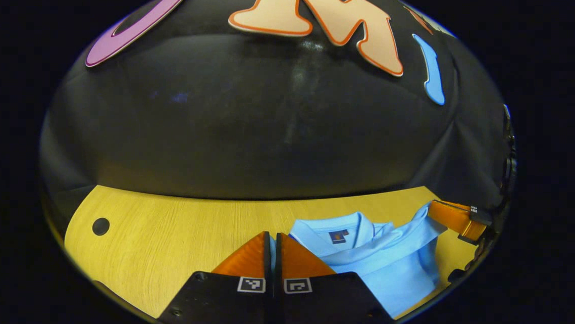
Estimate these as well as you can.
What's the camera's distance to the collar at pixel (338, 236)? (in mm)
236 millimeters.
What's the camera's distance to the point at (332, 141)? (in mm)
255 millimeters.
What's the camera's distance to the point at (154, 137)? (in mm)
170 millimeters.
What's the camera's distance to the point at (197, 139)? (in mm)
194 millimeters.
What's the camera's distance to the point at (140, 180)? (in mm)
198 millimeters.
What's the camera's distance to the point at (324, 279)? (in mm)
61 millimeters.
